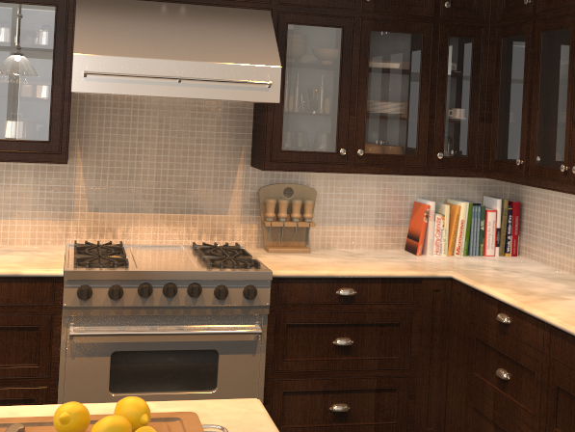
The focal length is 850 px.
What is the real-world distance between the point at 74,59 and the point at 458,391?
2.32m

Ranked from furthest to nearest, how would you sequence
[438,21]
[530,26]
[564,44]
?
[438,21] > [530,26] > [564,44]

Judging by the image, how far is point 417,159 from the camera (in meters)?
4.38

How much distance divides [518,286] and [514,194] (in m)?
1.06

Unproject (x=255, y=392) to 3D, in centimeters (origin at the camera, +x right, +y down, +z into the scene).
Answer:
(-14, 79, 399)

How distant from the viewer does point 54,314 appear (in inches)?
147

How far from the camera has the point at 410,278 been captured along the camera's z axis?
412 centimetres

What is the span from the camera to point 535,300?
3.59 m

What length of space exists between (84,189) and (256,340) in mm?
1168

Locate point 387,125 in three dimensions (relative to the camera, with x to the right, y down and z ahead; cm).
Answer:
(51, -46, 432)

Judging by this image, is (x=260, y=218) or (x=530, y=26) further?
(x=260, y=218)

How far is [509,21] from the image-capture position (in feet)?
13.8

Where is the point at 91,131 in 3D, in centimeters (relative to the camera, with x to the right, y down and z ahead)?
(-98, -42, 426)

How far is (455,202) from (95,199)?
191cm

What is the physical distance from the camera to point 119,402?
1900 millimetres

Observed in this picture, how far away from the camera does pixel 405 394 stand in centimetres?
419

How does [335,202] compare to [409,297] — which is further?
[335,202]

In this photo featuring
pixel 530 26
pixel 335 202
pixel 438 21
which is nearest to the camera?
pixel 530 26

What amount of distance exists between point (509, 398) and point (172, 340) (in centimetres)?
146

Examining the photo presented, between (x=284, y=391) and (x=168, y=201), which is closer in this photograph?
(x=284, y=391)

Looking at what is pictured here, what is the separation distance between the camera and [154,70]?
3709 millimetres

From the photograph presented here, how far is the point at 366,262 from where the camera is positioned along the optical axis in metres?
4.27

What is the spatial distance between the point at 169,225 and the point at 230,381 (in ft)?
2.96
